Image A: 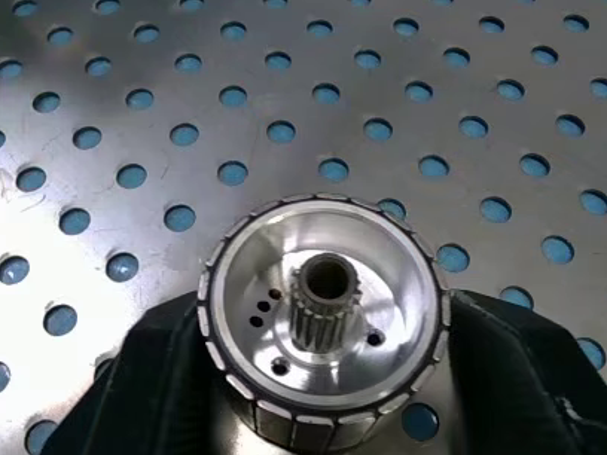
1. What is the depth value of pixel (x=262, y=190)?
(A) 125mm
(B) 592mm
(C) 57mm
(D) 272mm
(A) 125mm
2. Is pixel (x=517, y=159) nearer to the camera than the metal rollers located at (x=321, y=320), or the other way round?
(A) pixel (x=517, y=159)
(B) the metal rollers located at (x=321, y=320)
(B) the metal rollers located at (x=321, y=320)
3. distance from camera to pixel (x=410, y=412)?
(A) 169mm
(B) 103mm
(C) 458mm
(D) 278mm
(B) 103mm
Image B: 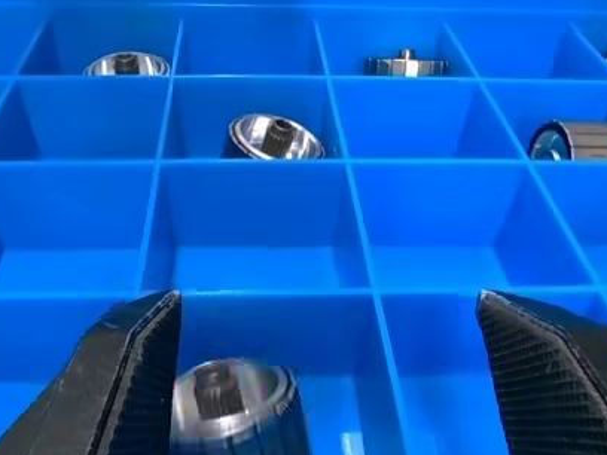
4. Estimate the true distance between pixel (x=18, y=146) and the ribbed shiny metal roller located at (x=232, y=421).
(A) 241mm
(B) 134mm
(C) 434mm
(B) 134mm
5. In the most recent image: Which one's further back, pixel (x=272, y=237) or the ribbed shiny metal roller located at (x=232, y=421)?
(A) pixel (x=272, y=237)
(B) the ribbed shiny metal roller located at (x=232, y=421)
(A) pixel (x=272, y=237)
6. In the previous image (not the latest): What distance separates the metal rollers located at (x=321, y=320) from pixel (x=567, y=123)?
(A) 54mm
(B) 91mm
(B) 91mm
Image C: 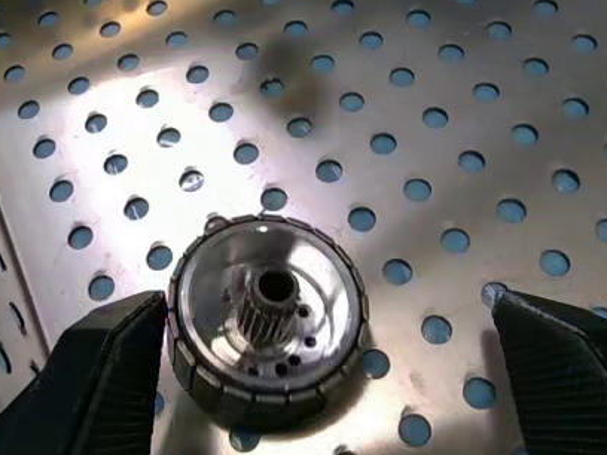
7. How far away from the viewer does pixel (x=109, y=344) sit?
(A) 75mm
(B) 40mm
(A) 75mm
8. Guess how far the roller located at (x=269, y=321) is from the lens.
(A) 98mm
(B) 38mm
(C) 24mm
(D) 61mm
(A) 98mm
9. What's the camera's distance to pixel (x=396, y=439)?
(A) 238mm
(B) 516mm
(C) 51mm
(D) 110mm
(D) 110mm
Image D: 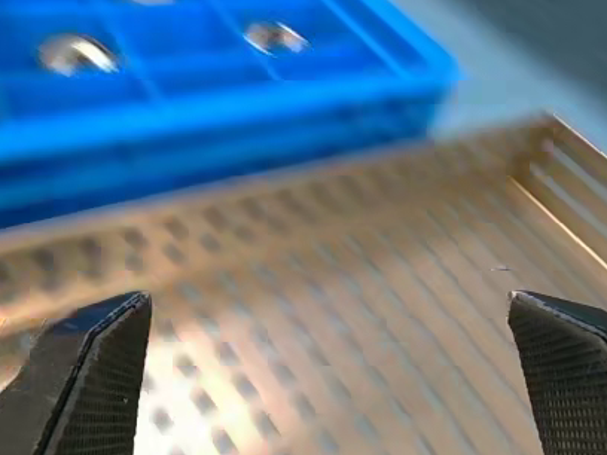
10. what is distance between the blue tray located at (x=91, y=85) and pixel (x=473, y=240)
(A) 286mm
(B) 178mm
(B) 178mm
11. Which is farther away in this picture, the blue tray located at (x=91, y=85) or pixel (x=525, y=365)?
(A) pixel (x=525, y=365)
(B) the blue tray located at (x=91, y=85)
(B) the blue tray located at (x=91, y=85)
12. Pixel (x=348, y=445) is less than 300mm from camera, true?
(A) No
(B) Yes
(B) Yes
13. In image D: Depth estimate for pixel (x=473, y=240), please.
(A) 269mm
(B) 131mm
(A) 269mm
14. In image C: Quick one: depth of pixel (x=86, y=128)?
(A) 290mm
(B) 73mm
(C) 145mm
(C) 145mm
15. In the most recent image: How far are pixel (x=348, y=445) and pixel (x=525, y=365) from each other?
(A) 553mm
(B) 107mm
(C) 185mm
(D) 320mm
(B) 107mm
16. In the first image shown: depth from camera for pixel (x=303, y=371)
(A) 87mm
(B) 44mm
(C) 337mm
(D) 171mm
(A) 87mm
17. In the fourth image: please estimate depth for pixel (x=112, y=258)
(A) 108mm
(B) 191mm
(B) 191mm
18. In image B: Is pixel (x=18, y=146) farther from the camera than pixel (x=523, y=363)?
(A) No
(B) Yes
(B) Yes
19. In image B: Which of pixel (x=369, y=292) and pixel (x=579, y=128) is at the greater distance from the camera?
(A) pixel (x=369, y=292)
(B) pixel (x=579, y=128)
(B) pixel (x=579, y=128)
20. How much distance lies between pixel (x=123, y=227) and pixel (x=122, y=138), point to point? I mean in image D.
28mm
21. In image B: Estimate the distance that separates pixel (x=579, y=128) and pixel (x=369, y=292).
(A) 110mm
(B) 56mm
(A) 110mm
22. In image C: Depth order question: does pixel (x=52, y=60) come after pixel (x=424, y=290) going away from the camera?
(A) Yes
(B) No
(A) Yes
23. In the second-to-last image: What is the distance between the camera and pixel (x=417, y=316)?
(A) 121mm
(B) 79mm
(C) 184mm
(A) 121mm
